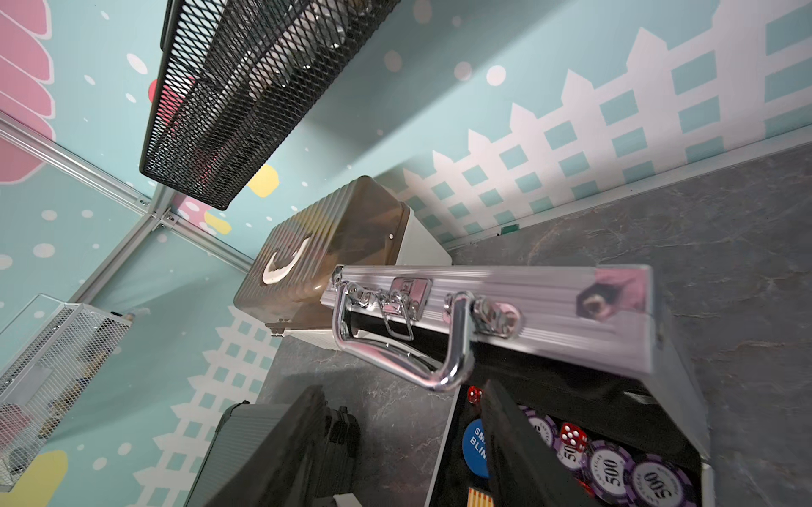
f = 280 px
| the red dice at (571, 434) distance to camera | 10.0 inches |
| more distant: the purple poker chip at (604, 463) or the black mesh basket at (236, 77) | the purple poker chip |
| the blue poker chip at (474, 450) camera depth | 11.9 inches |
